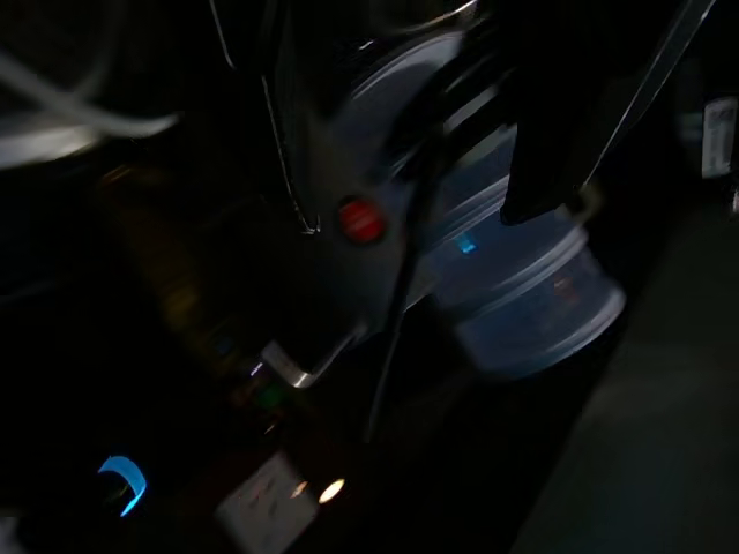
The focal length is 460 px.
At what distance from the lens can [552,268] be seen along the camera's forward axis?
549mm

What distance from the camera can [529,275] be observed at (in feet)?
1.802

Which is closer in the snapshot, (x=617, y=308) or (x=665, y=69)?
(x=665, y=69)

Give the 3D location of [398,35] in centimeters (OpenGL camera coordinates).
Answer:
(3.3, 28.0, -50.8)

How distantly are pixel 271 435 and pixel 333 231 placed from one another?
250 mm

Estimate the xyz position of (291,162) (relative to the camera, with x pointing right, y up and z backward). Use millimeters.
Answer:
(-14, 22, -82)

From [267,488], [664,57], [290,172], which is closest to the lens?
[664,57]

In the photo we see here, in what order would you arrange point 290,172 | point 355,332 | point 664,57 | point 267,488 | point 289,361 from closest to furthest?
1. point 664,57
2. point 290,172
3. point 289,361
4. point 355,332
5. point 267,488

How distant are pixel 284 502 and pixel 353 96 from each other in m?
0.457

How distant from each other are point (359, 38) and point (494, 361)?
413mm

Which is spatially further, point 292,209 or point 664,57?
point 292,209

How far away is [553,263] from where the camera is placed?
1.795 ft

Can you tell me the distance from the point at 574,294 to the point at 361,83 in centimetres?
36.2

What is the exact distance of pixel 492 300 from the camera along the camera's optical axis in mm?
563

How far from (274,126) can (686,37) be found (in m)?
0.059

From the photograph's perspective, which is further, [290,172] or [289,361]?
[289,361]

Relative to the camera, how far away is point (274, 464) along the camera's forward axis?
489mm

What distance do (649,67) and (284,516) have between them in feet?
1.711

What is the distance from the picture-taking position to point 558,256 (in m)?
0.548

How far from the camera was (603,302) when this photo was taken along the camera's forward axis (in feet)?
1.866

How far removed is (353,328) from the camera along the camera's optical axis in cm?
37.5

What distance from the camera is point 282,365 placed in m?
0.297

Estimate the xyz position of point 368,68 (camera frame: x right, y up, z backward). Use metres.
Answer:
(-0.001, 0.242, -0.510)
